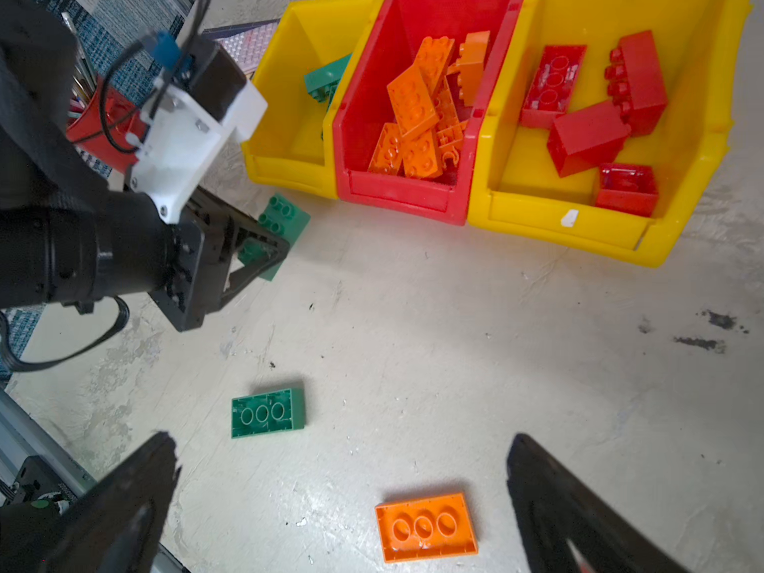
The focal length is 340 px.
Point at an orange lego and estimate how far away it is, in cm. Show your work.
Location: (425, 528)
Endpoints: (380, 536), (470, 523)
Apparent size = √((470 − 380)² + (536 − 523)²) = 91 px
Real size ≈ 6.3 cm
Distance from the camera = focal length × real size ÷ apparent size = 340 × 6.3 ÷ 91 = 23.5 cm
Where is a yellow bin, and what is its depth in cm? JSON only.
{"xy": [583, 6], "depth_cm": 25.3}
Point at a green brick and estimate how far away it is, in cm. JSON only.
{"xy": [271, 413], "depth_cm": 29.3}
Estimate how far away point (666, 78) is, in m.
0.255
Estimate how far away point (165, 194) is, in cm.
19.4
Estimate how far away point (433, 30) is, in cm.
32.1
